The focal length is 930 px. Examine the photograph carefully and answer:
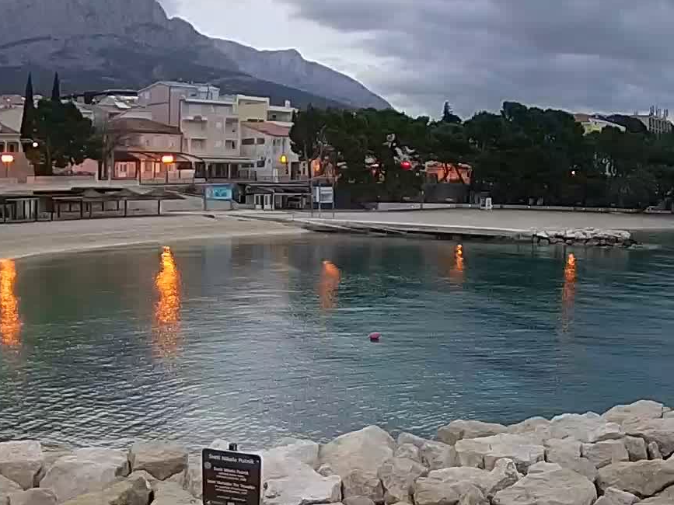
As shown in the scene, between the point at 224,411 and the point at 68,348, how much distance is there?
5.96 m

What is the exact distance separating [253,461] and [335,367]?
12808mm

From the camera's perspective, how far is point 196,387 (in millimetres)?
15684

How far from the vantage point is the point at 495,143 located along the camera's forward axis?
238 ft

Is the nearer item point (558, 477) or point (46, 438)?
point (558, 477)

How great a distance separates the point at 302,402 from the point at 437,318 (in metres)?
9.94

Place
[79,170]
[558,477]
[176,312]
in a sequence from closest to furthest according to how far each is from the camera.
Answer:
[558,477] < [176,312] < [79,170]

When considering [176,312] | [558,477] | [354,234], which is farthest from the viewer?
[354,234]

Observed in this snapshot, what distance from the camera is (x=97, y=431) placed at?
12801 mm

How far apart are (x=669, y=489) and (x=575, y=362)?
443 inches

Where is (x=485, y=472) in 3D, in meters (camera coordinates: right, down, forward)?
(1.36, 2.03, 8.54)

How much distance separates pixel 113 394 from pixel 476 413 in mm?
5887

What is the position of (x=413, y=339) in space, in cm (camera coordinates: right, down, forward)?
(175, 199, 2128)

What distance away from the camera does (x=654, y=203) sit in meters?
77.6

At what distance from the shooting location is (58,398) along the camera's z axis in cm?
1464

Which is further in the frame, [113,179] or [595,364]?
[113,179]

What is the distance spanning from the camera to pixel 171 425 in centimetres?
1321

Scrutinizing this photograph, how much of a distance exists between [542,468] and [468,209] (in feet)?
200

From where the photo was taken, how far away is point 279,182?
70989 millimetres

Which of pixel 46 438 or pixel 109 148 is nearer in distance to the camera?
pixel 46 438

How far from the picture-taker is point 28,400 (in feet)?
47.1

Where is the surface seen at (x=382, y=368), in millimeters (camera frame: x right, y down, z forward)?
(860, 2256, 17950)

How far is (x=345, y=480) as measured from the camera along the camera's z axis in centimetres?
807
